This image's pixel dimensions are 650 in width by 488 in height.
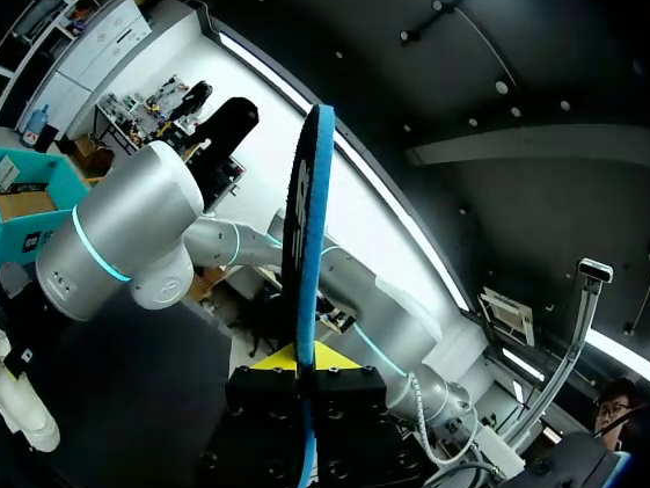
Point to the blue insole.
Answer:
[308, 220]

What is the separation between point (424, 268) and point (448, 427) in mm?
3946

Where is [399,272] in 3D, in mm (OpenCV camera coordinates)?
(1222, 469, 3879)

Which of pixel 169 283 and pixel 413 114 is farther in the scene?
pixel 413 114

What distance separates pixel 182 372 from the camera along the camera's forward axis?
1.751ft

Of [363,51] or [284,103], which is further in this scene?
[284,103]

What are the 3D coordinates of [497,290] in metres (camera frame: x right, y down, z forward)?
(2.593, 0.666, 2.947)

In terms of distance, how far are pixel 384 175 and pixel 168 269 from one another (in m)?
3.22

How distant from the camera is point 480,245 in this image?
353.4cm

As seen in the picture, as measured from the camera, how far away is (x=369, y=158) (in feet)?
10.01

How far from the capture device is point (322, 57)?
258.5 centimetres

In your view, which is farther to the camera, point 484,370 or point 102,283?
point 484,370

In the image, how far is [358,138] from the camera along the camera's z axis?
2994mm

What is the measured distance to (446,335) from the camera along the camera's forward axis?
166.51 inches

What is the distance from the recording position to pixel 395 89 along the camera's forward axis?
8.279 ft

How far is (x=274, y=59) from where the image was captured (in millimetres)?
2432

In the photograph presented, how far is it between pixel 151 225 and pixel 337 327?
3.35 m

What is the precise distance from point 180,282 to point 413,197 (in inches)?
137.79
